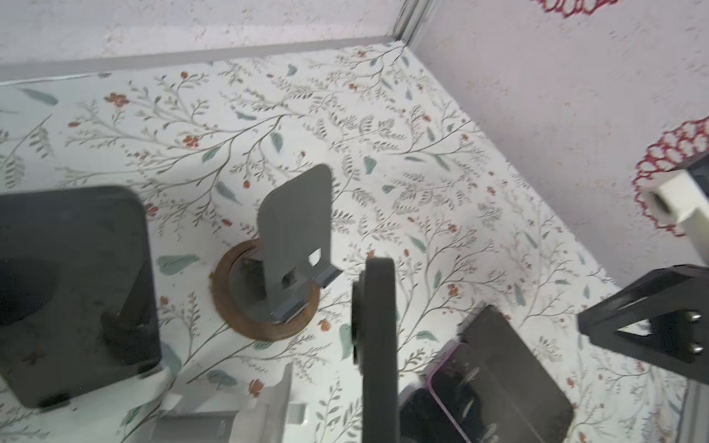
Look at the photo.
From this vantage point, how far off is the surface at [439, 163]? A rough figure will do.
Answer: 55 cm
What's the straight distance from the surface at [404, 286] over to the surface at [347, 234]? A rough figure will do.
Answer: 8 cm
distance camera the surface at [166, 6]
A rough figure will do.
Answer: 45 cm
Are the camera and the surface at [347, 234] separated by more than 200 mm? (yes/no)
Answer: yes
